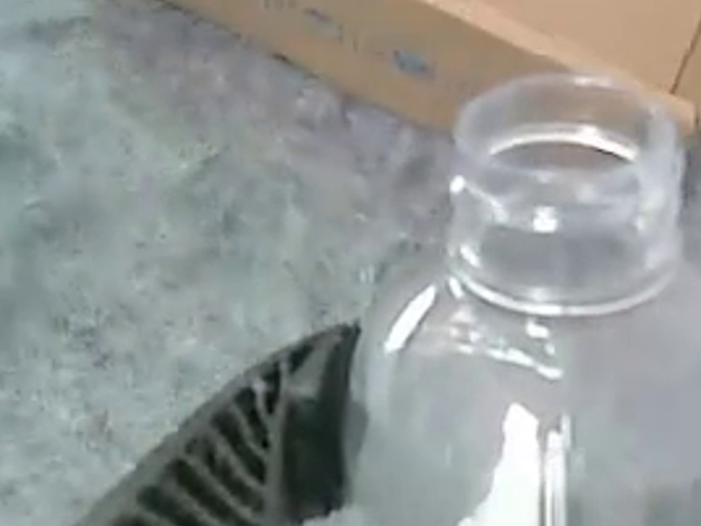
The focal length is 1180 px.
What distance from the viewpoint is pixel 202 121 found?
300 mm

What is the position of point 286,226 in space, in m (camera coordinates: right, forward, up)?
(-0.015, 0.290, 0.009)

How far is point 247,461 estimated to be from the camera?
0.373 ft

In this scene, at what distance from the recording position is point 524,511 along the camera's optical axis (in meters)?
0.12

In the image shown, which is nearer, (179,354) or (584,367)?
(584,367)

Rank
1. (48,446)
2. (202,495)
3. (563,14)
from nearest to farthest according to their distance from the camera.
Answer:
(202,495)
(48,446)
(563,14)

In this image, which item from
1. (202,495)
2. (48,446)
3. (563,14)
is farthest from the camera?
(563,14)

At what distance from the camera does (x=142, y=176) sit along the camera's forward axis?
0.960 ft

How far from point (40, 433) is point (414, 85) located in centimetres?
11.2

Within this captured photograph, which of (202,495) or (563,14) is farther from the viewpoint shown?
(563,14)

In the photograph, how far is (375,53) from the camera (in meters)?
0.28

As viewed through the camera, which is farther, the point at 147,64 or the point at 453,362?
the point at 147,64

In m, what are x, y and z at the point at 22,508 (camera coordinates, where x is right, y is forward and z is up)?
(-0.066, 0.261, -0.050)

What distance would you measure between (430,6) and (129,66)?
0.09m

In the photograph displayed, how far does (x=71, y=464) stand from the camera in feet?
0.87

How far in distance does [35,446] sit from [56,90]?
0.09 meters

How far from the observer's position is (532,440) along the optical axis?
0.12 m

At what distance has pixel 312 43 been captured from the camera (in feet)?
0.94

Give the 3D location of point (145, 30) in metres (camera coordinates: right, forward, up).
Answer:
(-0.051, 0.308, 0.059)

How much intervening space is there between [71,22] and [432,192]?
100 mm

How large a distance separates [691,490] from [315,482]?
0.122 ft

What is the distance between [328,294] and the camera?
0.928 feet

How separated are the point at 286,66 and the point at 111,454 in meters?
0.10
